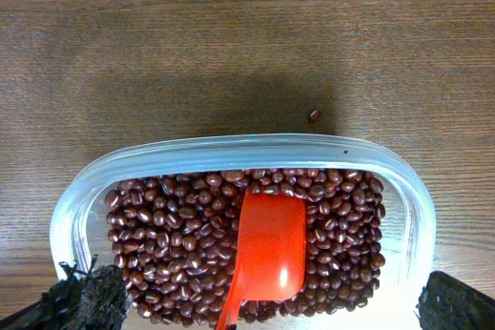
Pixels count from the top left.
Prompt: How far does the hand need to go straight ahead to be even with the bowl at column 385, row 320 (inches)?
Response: 4.0 in

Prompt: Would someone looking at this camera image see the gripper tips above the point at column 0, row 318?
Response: yes

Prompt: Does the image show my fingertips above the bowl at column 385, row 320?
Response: yes

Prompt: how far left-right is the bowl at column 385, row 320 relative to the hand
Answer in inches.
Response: right by 3.3 in

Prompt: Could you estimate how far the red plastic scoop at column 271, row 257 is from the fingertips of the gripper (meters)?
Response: 0.043 m

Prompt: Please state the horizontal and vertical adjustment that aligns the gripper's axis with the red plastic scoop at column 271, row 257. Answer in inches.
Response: left by 0.1 in, then down by 0.8 in

